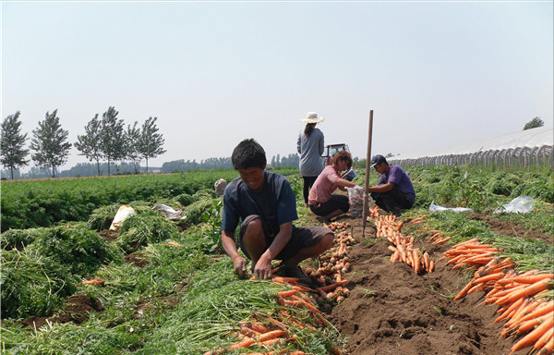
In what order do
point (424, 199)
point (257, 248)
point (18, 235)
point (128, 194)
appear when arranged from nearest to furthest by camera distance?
point (257, 248), point (18, 235), point (424, 199), point (128, 194)

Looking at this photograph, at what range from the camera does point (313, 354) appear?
2.42m

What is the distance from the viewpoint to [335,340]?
9.44 feet

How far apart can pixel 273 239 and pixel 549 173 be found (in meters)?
12.5

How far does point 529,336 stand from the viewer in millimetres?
2254

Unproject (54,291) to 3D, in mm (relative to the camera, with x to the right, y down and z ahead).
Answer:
(-2358, 1206, 3863)

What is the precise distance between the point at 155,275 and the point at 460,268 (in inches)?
135

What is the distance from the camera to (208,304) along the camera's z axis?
8.78 feet

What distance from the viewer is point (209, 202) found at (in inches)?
335

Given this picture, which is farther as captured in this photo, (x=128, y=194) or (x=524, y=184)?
(x=128, y=194)

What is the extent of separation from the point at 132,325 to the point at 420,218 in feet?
15.8

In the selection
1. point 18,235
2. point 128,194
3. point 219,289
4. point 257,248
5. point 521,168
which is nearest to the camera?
point 219,289

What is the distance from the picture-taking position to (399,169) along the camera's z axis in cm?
715

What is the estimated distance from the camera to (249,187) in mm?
3604

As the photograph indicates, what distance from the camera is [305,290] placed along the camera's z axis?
139 inches

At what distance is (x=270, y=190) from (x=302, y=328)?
140cm

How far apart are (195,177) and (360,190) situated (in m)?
12.2

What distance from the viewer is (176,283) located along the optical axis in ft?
13.4

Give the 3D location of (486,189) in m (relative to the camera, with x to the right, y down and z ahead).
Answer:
(5.30, 0.32, 9.27)

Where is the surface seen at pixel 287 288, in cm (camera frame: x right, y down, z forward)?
(9, 95, 311)

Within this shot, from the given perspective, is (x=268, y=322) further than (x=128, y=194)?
No

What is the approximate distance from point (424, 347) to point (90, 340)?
2.32 meters

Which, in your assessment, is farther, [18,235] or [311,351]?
[18,235]
